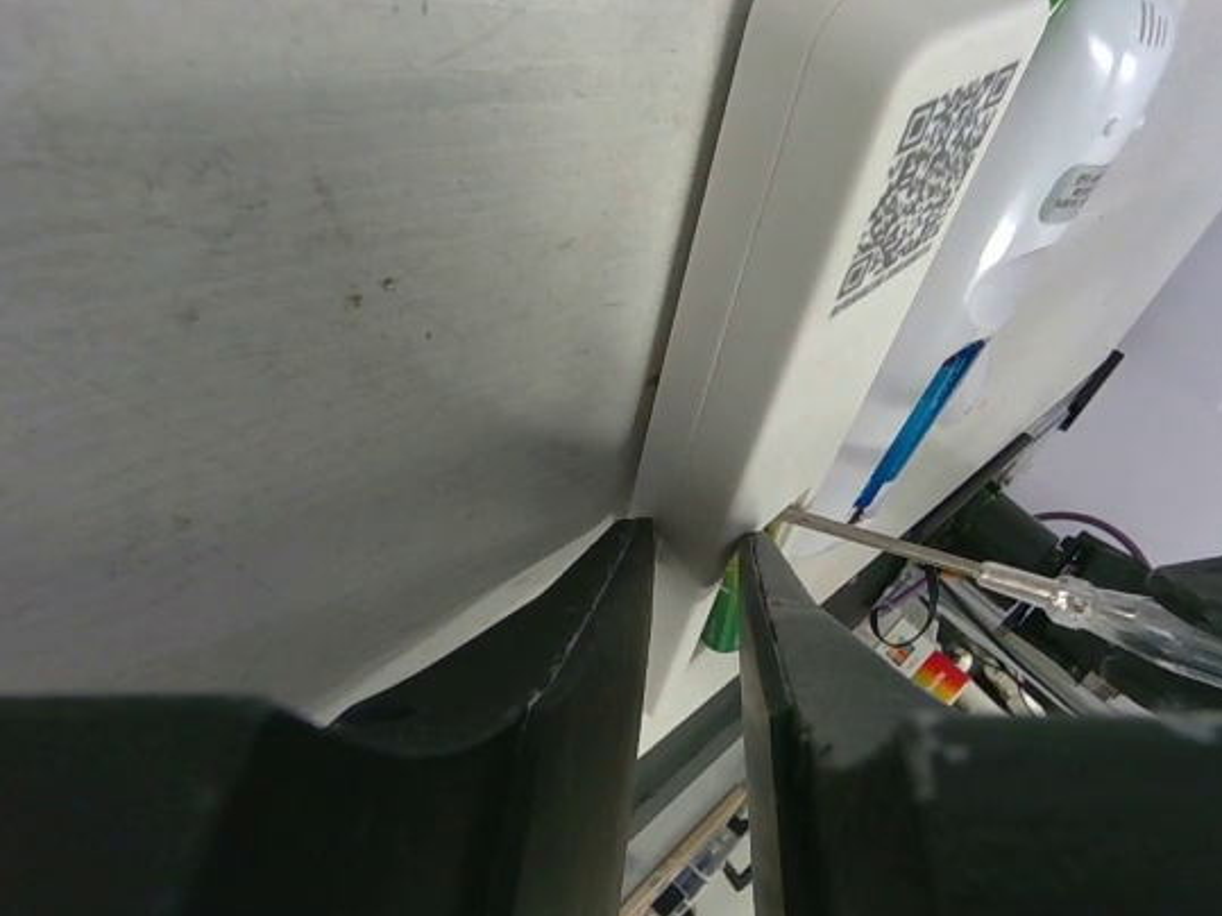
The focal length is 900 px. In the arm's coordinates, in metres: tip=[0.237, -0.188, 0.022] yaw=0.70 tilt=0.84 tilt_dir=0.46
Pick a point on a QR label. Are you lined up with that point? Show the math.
QR label: pixel (944, 132)
Spot straight below the gripper: (690, 545)
Offset right in the image ≈ 0.037 m
Offset up in the image ≈ 0.067 m
Image right, in the arm's axes = (cos(yaw), sin(yaw)) = (cos(0.70), sin(0.70)) = (0.765, 0.644)
Image up, in the arm's axes = (-sin(yaw), cos(yaw)) = (-0.644, 0.765)
Move = offset right × image right + offset up × image up = 0.037 × (0.765, 0.644) + 0.067 × (-0.644, 0.765) = (-0.015, 0.075) m
Target = tip + move = (0.237, -0.188) + (-0.015, 0.075) = (0.222, -0.113) m
Length of the move = √((-0.015)² + 0.075²) = 0.076 m
Lined up (within 0.02 m)? 0.076 ≥ 0.02, so no
